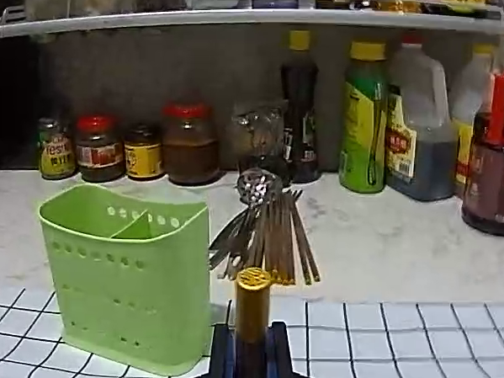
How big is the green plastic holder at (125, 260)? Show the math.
Real span ≈ 15.5 cm
Edges: (123, 195), (127, 362)
Span in pixels = √((127 - 123)² + (362 - 195)²) = 167 px
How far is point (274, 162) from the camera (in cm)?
84.1
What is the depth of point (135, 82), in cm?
87.3
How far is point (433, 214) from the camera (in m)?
0.745
